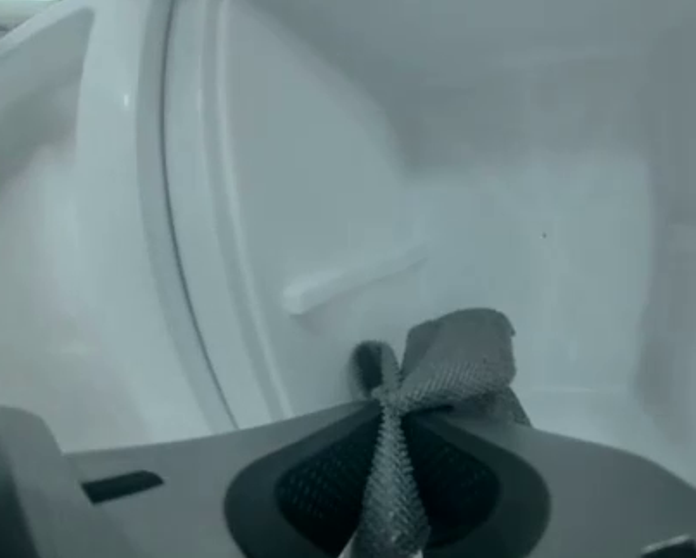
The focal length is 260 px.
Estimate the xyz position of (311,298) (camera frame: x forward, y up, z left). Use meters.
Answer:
(0.118, -0.009, 0.016)

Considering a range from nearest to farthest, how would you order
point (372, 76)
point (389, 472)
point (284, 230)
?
point (389, 472), point (284, 230), point (372, 76)

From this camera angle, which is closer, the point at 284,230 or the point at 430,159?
the point at 284,230

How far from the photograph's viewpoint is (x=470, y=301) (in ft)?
0.618

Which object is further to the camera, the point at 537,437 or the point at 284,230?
the point at 284,230

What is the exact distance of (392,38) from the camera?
0.126 metres

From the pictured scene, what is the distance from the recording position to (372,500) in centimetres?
7.8

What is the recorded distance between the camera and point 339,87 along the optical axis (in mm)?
140

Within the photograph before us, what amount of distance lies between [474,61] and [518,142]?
0.067 m

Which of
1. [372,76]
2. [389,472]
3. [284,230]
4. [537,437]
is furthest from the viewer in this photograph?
[372,76]

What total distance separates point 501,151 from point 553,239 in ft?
0.243

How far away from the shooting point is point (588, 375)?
0.148 m

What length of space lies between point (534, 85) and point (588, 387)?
0.789 ft

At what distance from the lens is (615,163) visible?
111mm

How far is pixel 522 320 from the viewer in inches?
6.68

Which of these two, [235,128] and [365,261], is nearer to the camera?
[235,128]

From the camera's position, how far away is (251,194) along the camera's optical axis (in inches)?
3.89

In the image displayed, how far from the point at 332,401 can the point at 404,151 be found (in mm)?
181

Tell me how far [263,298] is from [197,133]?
67 mm

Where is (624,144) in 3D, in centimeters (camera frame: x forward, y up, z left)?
(10.4, 9.3, -18.3)

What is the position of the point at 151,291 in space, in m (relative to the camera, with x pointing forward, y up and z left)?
(0.100, -0.005, 0.083)

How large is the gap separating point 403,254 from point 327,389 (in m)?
0.107

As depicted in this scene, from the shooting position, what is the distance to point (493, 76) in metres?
0.137
